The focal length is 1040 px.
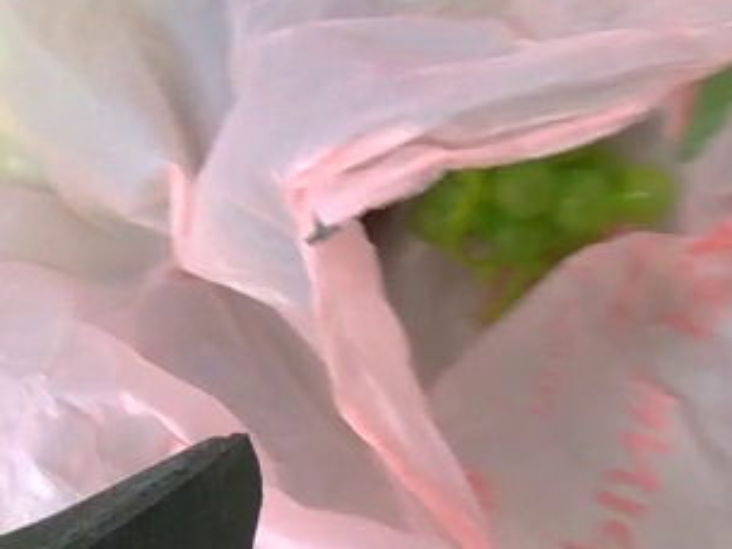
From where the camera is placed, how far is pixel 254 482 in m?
0.154

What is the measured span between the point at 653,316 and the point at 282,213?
120 millimetres

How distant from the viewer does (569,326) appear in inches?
11.72

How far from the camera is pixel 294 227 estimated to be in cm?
22.3

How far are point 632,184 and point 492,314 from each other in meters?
0.057

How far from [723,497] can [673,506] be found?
0.045 feet

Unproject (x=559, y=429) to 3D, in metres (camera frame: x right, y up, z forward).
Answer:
(0.054, -0.044, 0.287)

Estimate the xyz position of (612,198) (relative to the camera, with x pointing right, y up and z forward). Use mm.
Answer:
(71, 22, 295)

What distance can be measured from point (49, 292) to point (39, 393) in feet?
0.083

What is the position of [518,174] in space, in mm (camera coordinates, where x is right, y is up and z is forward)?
(44, 28, 295)

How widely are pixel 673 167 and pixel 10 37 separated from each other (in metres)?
0.175

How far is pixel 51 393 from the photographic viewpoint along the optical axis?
0.242 m

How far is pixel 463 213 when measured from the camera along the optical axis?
0.997 feet

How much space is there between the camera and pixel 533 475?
0.927 ft

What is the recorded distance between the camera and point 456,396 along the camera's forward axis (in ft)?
0.991

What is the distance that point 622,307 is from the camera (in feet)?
0.965

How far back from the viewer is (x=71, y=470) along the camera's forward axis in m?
0.236
